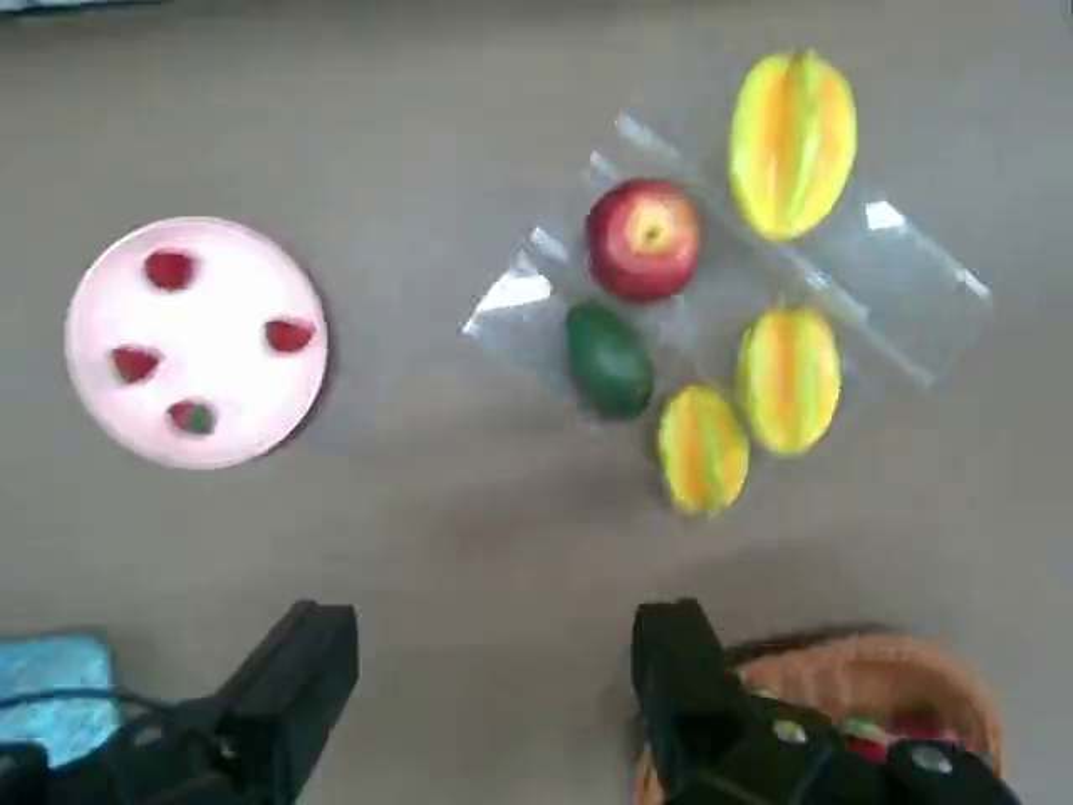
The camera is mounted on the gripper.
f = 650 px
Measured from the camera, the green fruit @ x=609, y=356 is 49 centimetres away.
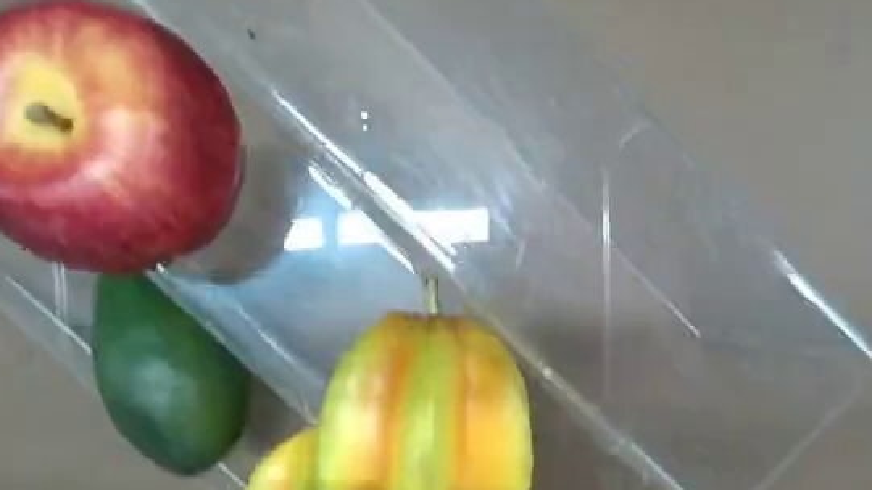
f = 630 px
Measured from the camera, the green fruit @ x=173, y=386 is 25 centimetres away.
